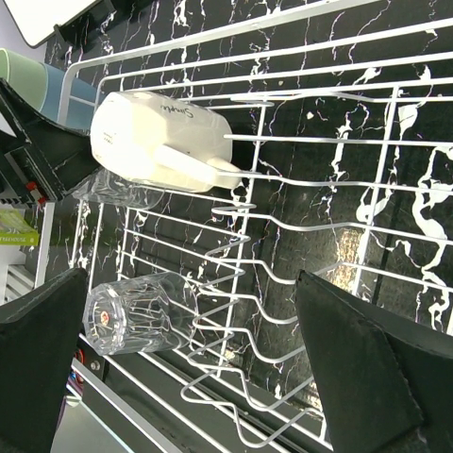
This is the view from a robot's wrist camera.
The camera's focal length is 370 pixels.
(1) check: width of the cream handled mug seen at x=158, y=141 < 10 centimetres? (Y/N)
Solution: Y
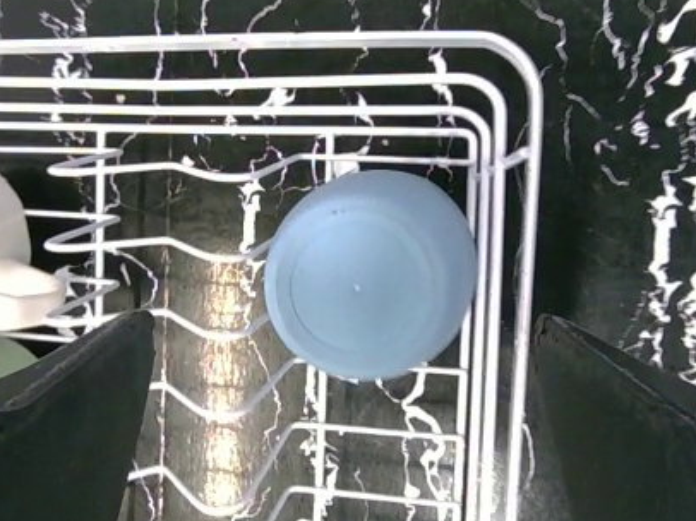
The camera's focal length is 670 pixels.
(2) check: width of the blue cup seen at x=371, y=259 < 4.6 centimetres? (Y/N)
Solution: N
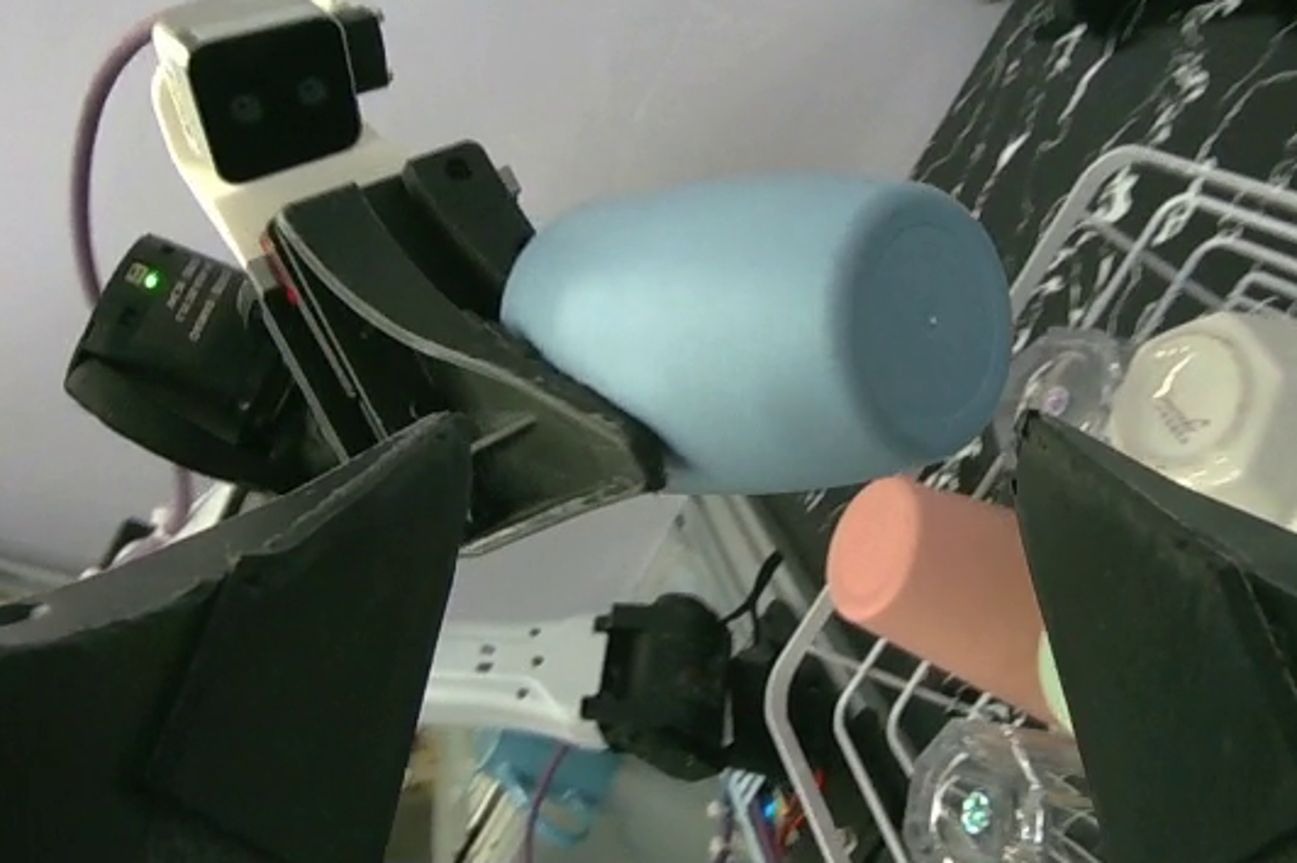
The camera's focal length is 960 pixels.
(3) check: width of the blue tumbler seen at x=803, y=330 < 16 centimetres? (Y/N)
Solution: Y
